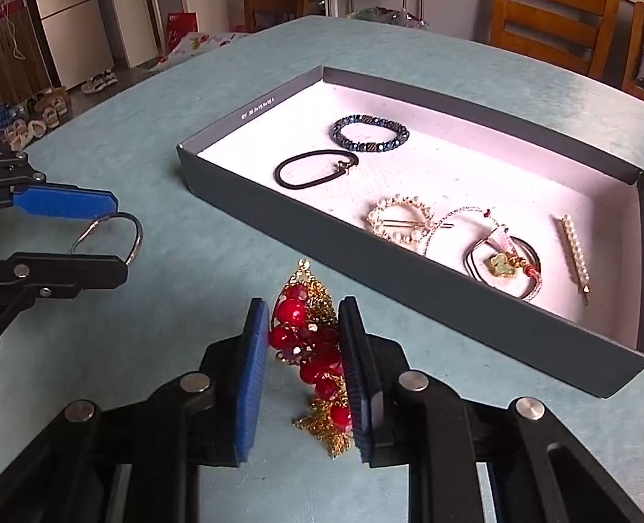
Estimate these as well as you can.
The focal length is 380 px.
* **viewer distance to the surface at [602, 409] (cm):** 14.1
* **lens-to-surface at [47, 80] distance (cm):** 249.3
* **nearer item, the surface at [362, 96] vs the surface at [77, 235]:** surface at [77, 235]
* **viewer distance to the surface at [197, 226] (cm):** 24.0
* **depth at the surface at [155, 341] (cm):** 18.2
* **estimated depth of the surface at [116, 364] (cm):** 17.3
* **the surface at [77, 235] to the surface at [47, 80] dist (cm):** 357.9
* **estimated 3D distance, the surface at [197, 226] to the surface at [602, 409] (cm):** 26.2
